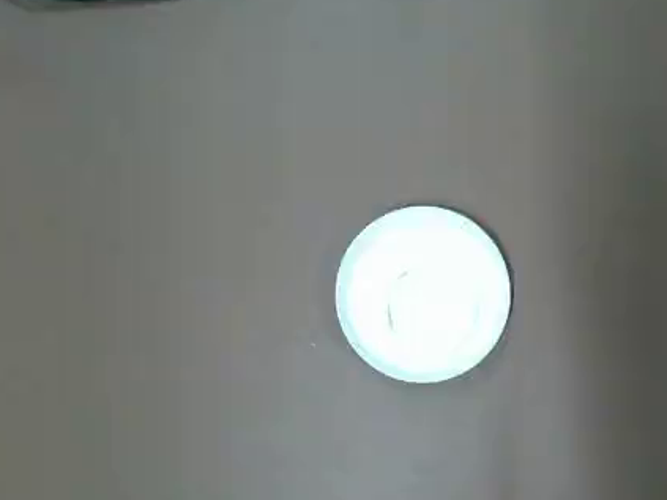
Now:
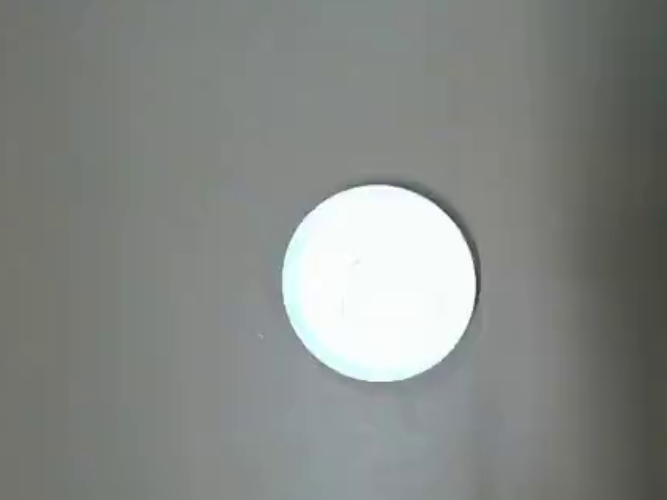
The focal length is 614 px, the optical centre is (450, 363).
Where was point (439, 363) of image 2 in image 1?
[475, 366]
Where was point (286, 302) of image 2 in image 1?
[338, 309]
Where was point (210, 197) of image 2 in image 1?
[274, 215]
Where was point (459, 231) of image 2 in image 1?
[497, 248]
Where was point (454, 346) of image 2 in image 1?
[489, 351]
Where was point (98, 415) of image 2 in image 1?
[157, 411]
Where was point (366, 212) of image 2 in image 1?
[413, 229]
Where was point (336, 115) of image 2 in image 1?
[389, 146]
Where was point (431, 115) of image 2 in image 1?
[472, 148]
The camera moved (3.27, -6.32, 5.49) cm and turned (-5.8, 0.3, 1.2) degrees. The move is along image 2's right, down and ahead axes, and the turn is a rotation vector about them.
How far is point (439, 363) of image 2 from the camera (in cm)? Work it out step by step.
In image 1: (475, 366)
Lens distortion: small
Without the rotation = (475, 366) rotated by (5.8, -0.3, -1.2) degrees = (471, 303)
Shift in y = 303 - 363 = -60 px
Pixels from centre = 303 - 363 = -60 px
Depth = (focal length * move down - pixels from centre * move ahead) / shift = (614 * (-6.32) - (-60) * 5.49) / (-60) = (-3880.48 - (-329.4)) / (-60) = -3551.08 / (-60) = 59.2 cm
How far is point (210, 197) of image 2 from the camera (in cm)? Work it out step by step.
In image 1: (274, 215)
Lens distortion: small
Without the rotation = (274, 215) rotated by (5.8, -0.3, -1.2) degrees = (261, 151)
Shift in x = 261 - 210 = 51 px
Pixels from centre = 261 - 450 = -189 px
Depth = (focal length * move right - pixels from centre * move ahead) / shift = (614 * 3.27 - (-189) * 5.49) / 51 = (2007.78 - (-1037.61)) / 51 = 3045.39 / 51 = 59.7 cm
